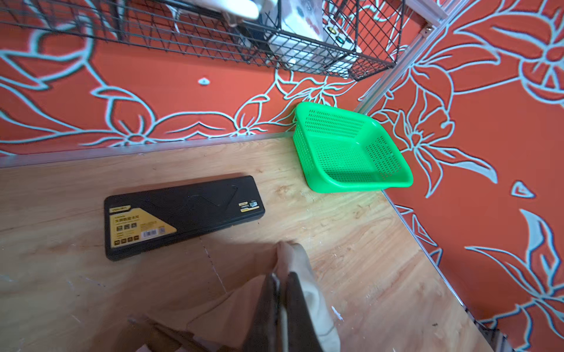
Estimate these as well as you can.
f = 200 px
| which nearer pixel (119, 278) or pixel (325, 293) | Pixel (119, 278) |
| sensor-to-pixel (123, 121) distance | 34.7 cm |
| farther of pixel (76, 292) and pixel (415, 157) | Pixel (415, 157) |
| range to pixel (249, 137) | 53.5 cm |
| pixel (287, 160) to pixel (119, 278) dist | 39.4 cm |
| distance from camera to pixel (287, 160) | 54.2 cm |
